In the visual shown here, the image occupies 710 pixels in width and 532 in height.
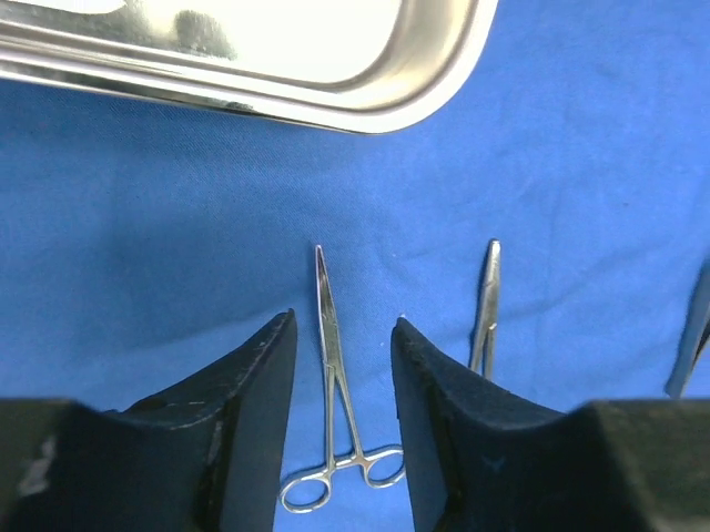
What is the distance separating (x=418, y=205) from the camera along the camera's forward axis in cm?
16.7

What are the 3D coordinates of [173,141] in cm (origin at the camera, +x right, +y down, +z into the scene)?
(-5.4, -4.0, 13.5)

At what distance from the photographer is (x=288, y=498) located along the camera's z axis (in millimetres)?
228

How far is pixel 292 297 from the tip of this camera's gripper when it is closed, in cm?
3.0

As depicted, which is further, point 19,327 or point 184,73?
point 19,327

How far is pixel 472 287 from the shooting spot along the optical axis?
0.193 m

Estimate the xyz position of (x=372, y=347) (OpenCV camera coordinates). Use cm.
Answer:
(1.1, 3.5, 19.4)

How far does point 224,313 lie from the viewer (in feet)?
0.546

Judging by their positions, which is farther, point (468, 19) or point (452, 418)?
point (468, 19)

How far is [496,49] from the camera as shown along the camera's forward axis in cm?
14.9

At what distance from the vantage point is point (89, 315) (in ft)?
0.501

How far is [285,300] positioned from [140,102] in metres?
0.084

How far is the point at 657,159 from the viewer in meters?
0.187

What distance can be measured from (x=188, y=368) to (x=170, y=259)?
0.049 meters

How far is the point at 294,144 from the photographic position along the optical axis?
14.5 cm

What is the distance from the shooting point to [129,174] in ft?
0.445

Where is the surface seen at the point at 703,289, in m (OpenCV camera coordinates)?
(0.195, 0.011, 0.234)

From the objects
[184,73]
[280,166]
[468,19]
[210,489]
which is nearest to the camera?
[210,489]

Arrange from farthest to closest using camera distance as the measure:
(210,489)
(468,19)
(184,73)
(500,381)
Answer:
(500,381) > (184,73) > (468,19) > (210,489)

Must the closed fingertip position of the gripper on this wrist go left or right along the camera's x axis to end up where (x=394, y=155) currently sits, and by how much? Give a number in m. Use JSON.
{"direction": "right", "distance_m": 0.019}

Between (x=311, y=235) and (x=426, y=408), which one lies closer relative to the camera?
(x=426, y=408)

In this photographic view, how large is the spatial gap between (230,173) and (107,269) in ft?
0.176

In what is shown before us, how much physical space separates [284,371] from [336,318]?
6.2 cm

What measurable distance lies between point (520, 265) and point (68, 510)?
0.622ft

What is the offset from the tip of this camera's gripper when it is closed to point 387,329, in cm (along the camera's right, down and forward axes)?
(2.0, 0.8, 4.2)

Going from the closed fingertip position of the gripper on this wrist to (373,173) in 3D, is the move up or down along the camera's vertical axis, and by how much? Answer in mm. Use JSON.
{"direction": "up", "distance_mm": 53}

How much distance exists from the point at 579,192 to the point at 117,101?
0.177 m
